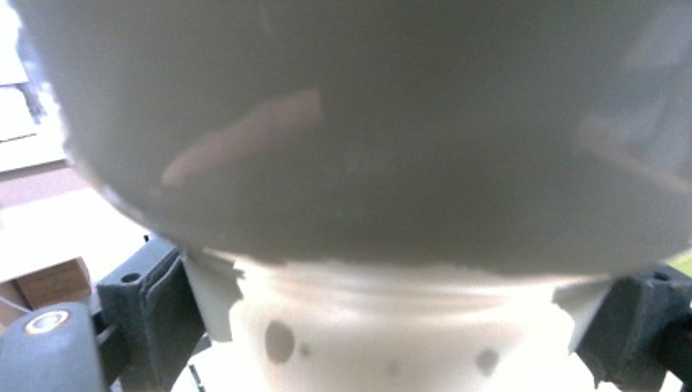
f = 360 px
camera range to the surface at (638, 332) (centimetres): 7
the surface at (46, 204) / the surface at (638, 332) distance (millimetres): 1491
